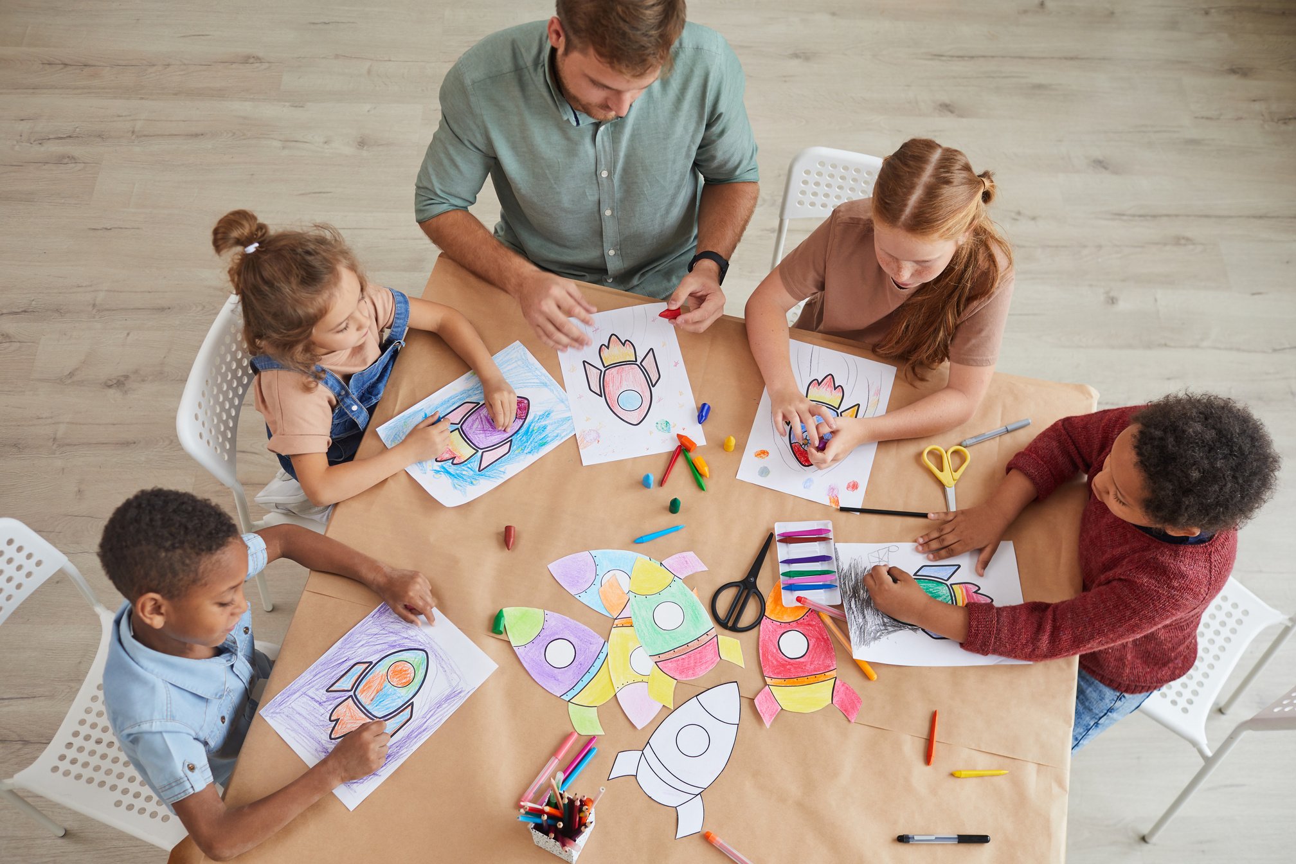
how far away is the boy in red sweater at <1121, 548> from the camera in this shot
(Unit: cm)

176.2 centimeters

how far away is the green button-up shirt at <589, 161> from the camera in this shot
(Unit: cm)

210.5 centimeters

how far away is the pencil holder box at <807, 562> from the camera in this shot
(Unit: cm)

183.0 centimeters

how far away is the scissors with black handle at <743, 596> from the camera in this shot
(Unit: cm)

179.8 centimeters

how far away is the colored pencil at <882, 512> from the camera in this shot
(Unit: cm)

189.0 centimeters

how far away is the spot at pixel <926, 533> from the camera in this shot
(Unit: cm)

186.5 centimeters

